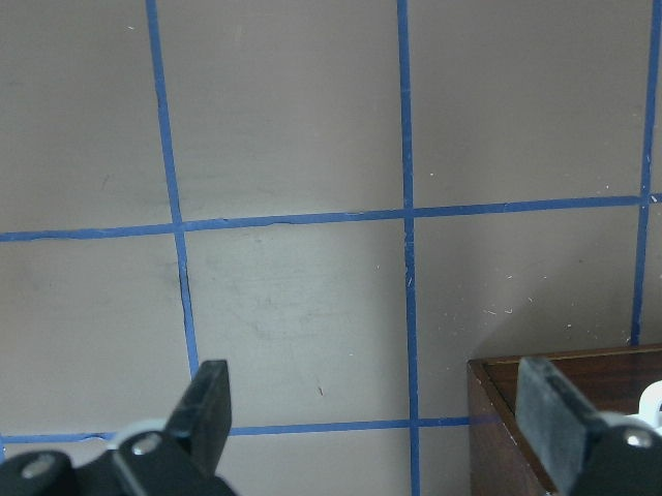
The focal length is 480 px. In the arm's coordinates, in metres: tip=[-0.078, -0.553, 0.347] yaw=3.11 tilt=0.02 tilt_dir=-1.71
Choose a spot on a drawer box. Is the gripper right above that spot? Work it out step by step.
Drawer box: pixel (610, 380)
Spot straight below the gripper: (357, 223)
Offset right in the image ≈ 0.239 m
Offset up in the image ≈ -0.146 m
Image right, in the arm's axes = (cos(yaw), sin(yaw)) = (cos(3.11), sin(3.11)) = (-1.000, 0.032)
Image up, in the arm's axes = (-sin(yaw), cos(yaw)) = (-0.032, -1.000)
Move = offset right × image right + offset up × image up = 0.239 × (-1.000, 0.032) + (-0.146) × (-0.032, -1.000) = (-0.234, 0.154) m
Goal = tip + move = (-0.078, -0.553) + (-0.234, 0.154) = (-0.312, -0.399) m
Distance to move = √((-0.234)² + 0.154²) = 0.280 m
Lined up (within 0.02 m)? 0.280 ≥ 0.02, so no
